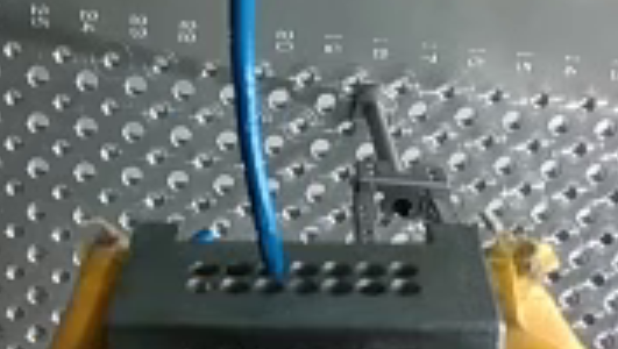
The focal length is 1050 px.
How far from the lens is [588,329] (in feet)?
1.724

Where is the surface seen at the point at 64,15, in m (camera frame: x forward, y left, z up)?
(0.452, 0.104, 0.067)

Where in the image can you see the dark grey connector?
(298, 298)

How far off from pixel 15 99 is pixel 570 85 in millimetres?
243

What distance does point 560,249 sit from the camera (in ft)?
1.651

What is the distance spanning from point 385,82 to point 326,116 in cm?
3.2

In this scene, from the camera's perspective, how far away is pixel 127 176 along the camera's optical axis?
47.9 centimetres

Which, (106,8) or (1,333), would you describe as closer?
(106,8)

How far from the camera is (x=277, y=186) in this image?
49.0 cm

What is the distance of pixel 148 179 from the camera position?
47.9 centimetres

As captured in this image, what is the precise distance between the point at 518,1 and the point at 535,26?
13 millimetres

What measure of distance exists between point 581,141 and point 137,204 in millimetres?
204

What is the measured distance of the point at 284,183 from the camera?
49.0cm

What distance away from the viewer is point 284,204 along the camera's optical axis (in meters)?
0.495

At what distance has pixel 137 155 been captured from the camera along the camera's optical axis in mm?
474

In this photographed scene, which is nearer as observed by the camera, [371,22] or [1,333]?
[371,22]

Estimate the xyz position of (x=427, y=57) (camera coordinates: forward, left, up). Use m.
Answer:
(0.460, -0.052, 0.051)
